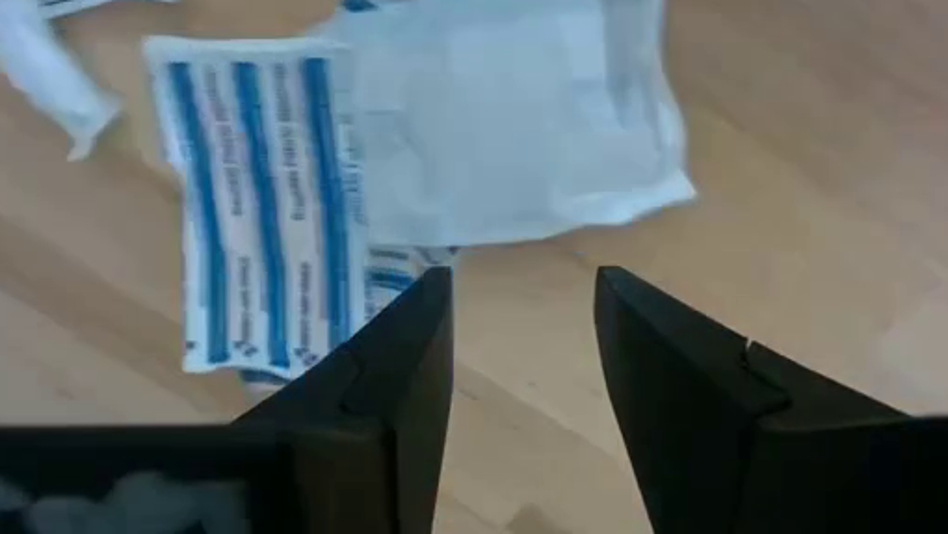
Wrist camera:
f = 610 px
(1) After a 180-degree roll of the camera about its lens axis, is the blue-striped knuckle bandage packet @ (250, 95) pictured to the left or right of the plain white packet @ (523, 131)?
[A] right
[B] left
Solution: [A] right
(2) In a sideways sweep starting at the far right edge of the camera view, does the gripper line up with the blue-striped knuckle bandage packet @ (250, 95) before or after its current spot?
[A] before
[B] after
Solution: [B] after
